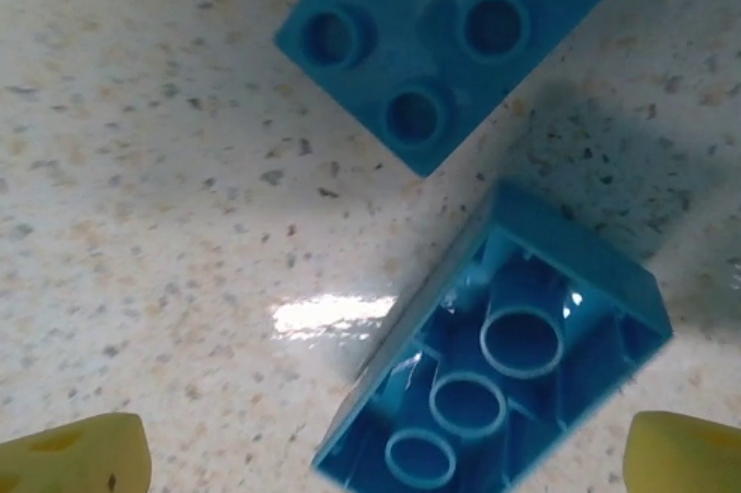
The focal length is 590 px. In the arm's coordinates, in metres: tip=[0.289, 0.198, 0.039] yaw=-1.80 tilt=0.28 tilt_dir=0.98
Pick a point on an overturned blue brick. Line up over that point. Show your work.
Overturned blue brick: at (495, 384)
Where the gripper would land: (414, 365)
Offset right in the picture: about 0.016 m
Offset up in the picture: about 0.006 m (as if seen from straight overhead; perspective puts the point's pixel below the landing spot)
Picture right, in the arm's axes = (cos(yaw), sin(yaw)) = (cos(-1.80), sin(-1.80)) = (-0.227, -0.974)
Picture up, in the arm's axes = (-sin(yaw), cos(yaw)) = (0.974, -0.227)
Move = offset right * picture right + offset up * picture up = 0.016 * (-0.227, -0.974) + 0.006 * (0.974, -0.227) = (0.002, -0.017) m
Goal = tip + move = (0.289, 0.198) + (0.002, -0.017) = (0.291, 0.181) m
Distance to move = sqrt(0.002^2 + (-0.017)^2) = 0.017 m
Lined up to begin with (within 0.02 m)? 0.017 < 0.02, so yes
